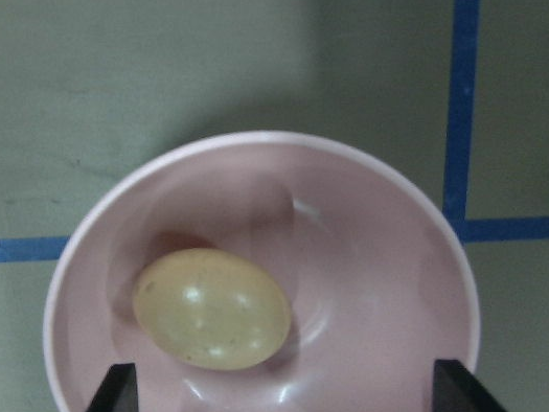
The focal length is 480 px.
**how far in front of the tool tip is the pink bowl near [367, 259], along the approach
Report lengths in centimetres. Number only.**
2.8

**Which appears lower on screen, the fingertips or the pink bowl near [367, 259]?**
The fingertips

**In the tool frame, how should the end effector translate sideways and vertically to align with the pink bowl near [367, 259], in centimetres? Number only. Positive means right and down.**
[3.5, -3.2]

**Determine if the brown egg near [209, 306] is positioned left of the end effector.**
Yep

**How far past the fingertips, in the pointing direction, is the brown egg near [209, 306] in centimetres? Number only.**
1.3

